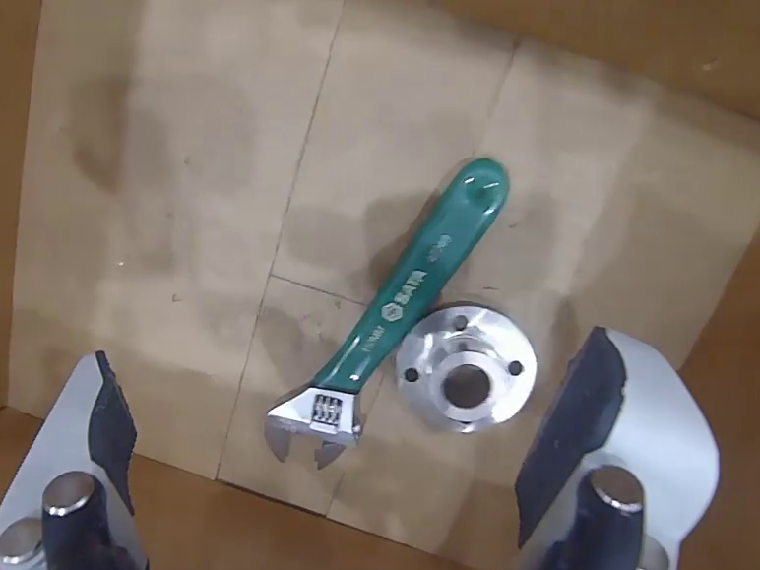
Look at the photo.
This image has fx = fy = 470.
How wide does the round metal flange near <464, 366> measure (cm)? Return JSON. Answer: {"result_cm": 5.6}
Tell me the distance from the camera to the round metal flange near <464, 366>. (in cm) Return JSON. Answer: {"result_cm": 18.8}
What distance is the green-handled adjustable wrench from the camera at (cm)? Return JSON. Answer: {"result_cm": 20.9}
